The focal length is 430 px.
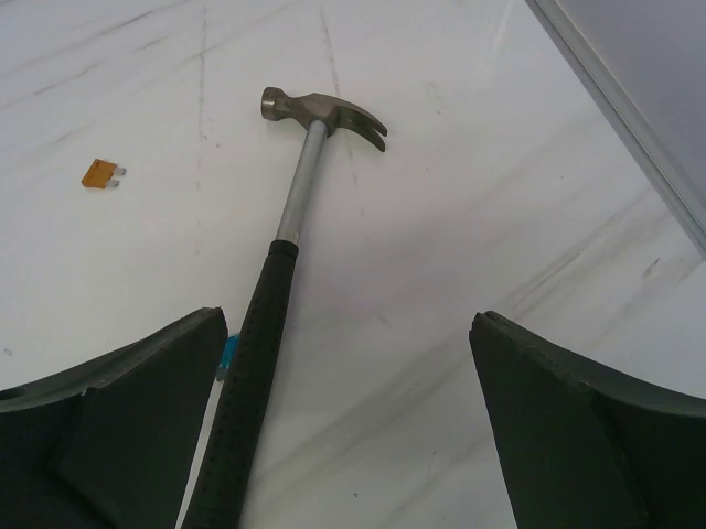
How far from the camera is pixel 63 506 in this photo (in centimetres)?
7.0

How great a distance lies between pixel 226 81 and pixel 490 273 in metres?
0.219

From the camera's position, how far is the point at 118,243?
23.3cm

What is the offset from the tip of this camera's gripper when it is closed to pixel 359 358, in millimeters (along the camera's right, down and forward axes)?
(7, 25, 55)

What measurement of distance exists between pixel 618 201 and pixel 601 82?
0.106 metres

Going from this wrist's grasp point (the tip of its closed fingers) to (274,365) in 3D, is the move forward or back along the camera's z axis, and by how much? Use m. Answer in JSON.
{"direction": "forward", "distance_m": 0.045}

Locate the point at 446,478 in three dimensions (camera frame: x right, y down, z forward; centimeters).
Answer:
(3.7, 8.8, 17.9)

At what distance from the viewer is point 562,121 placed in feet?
0.933

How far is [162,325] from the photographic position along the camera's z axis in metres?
0.210

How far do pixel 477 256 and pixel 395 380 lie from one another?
82mm

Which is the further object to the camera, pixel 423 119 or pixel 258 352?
pixel 423 119

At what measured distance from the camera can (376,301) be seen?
219mm

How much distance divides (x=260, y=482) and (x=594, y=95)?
317 mm

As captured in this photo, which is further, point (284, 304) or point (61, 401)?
point (284, 304)

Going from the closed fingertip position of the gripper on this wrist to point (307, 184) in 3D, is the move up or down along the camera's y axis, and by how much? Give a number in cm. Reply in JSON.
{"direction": "up", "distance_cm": 6.4}

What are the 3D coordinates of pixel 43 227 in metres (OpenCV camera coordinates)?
(-0.173, -0.022, 0.237)

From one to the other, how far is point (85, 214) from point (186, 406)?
17.8 cm

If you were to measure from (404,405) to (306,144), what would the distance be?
0.156 meters

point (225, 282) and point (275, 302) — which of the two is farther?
point (225, 282)

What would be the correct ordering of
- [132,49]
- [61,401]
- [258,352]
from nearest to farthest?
[61,401] → [258,352] → [132,49]

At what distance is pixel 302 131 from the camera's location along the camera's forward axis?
0.275 metres

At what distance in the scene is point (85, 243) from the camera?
0.763 ft

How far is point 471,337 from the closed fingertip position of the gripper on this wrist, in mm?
47

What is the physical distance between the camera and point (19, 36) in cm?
31.6

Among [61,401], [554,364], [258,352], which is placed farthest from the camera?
[258,352]

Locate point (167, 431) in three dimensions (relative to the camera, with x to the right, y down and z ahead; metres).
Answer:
(-0.046, 0.040, 0.104)

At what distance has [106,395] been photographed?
0.079 meters
